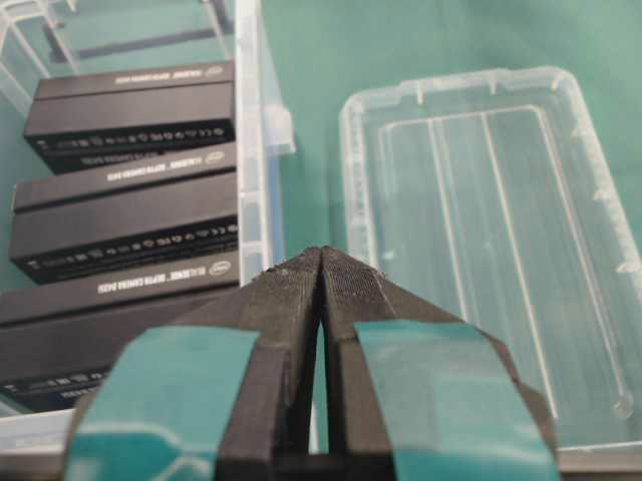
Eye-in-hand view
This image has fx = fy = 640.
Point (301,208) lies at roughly 51.4 centimeters from the camera.
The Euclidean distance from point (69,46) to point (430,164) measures 29.4 centimeters.
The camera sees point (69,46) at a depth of 47.6 centimeters.
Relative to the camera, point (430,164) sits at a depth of 51.9 centimeters.
